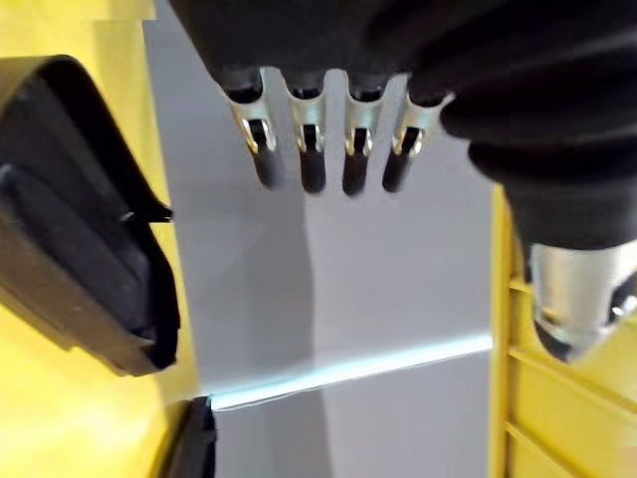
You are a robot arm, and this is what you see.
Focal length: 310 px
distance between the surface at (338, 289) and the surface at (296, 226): 204 millimetres
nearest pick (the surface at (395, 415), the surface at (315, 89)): the surface at (315, 89)
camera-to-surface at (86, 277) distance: 148 millimetres
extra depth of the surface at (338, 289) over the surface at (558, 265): 741 millimetres
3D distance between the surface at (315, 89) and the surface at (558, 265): 111 millimetres
